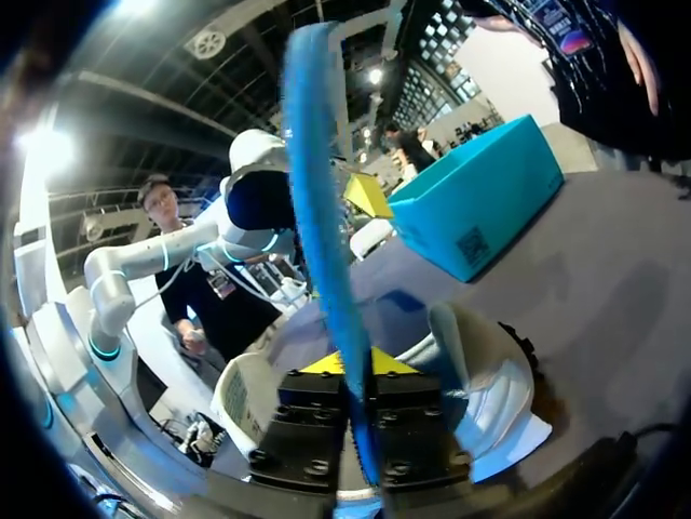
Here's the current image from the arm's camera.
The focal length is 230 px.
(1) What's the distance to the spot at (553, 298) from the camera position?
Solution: 16.6cm
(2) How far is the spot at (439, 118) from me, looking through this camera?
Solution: 596.2cm
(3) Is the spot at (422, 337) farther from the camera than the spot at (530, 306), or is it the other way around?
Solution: the spot at (422, 337)
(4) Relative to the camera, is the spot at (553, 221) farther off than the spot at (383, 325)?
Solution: nope
